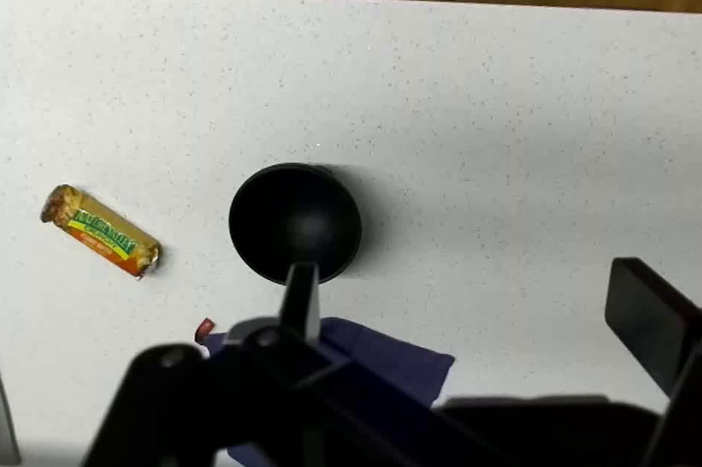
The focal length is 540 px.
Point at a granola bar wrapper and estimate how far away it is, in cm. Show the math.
Pixel: (95, 225)
Edge pixels: (48, 198), (156, 262)
Span in the image = sqrt((156 - 48)^2 + (262 - 198)^2) = 126 px
Actual span ≈ 12.1 cm
Distance = focal length * actual span / span in the image = 540 * 12.1 / 126 = 51.9 cm
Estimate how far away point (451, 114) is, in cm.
49.9
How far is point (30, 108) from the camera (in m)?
0.525
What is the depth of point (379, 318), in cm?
59.0
